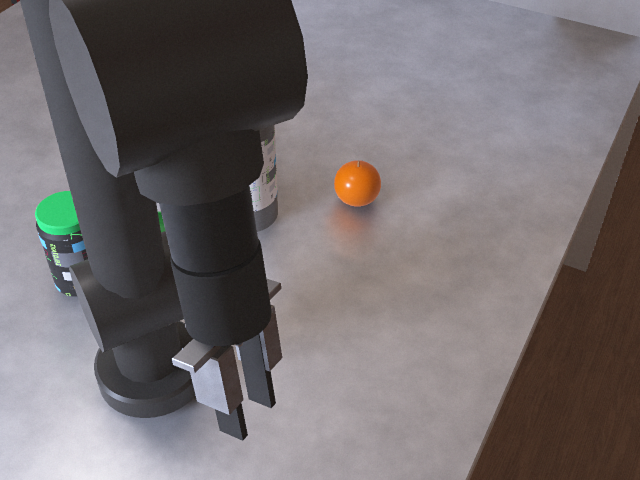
the point at [545, 319] camera range - 188 centimetres
the point at [270, 144]/the point at [195, 92] closer to camera - the point at [195, 92]
estimated depth of the point at [181, 128] - 42 centimetres
camera proximity the point at [499, 129] vs the point at [149, 330] - the point at [149, 330]
the point at [610, 306] observed depth - 191 centimetres
